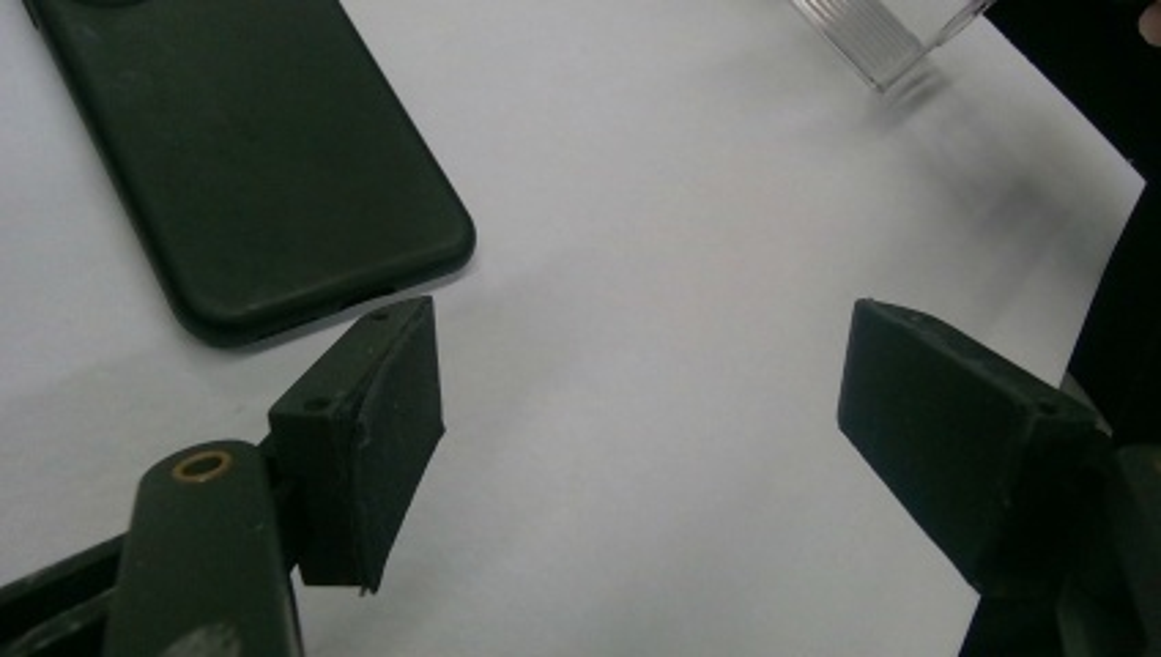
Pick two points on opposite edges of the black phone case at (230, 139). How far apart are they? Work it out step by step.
Physical span ~ 7.8 cm
Opposite edges: (120, 193), (377, 68)
Span in the image = sqrt((377 - 120)**2 + (193 - 68)**2) = 286 px
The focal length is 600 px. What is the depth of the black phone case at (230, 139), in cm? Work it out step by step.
Distance = focal length * physical span / span in the image = 600 * 7.8 / 286 = 16.4 cm
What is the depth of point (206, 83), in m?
0.156
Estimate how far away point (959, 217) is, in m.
0.313
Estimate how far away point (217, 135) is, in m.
0.151
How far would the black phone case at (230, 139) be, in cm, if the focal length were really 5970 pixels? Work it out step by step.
Distance = focal length * physical span / span in the image = 5970 * 7.8 / 286 = 162.8 cm
